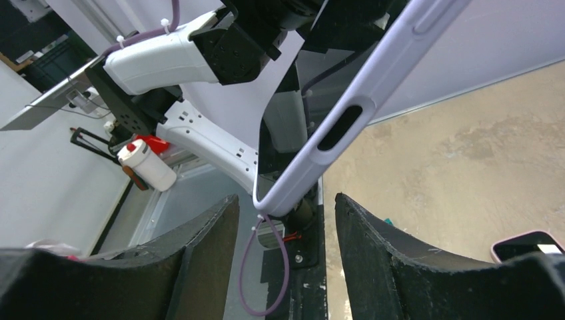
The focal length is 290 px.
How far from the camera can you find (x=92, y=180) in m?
2.54

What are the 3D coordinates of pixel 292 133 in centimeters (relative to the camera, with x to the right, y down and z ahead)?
(0.2, -1.2, 11.5)

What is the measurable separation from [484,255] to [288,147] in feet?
1.38

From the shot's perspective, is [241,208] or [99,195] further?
[99,195]

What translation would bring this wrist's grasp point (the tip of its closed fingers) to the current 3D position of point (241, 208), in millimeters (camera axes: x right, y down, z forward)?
(-109, 80, 547)

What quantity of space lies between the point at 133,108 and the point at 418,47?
0.42 metres

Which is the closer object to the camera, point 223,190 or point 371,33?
point 371,33

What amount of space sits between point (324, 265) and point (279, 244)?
99mm

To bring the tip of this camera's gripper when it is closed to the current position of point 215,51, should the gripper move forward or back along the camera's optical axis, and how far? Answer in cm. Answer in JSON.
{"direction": "forward", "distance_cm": 12.2}

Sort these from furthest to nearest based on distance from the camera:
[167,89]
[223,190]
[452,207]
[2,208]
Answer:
[2,208] → [223,190] → [452,207] → [167,89]

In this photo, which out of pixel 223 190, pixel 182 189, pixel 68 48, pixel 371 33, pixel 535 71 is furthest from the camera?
pixel 68 48

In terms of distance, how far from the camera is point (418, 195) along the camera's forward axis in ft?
1.68

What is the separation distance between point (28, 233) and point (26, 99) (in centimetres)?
105.7

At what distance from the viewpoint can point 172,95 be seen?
17.47 inches

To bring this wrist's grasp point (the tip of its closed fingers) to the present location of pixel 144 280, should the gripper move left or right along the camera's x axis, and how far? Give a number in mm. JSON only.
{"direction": "left", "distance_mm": 24}

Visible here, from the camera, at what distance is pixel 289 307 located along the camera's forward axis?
1.573ft

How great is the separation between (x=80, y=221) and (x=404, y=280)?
292.8 centimetres

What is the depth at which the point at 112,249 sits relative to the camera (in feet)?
7.69

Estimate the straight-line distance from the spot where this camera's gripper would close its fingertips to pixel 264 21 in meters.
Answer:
0.18

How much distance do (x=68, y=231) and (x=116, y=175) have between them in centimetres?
66.1

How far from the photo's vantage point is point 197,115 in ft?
1.51

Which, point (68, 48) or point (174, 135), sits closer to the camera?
point (174, 135)

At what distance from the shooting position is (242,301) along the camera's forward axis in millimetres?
524

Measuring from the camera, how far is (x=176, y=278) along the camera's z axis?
6.6 cm

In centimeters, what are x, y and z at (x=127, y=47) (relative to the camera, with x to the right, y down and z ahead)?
(-20.1, -14.7, 36.0)

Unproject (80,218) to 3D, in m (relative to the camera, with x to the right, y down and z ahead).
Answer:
(-1.724, 0.452, 2.382)

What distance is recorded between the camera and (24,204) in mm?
2043
